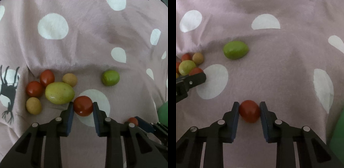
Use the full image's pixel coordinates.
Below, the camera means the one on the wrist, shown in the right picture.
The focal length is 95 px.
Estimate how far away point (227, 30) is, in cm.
17.7
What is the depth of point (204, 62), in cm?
18.5
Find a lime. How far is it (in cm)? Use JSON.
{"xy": [235, 50], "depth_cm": 15.5}
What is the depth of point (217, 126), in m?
0.071
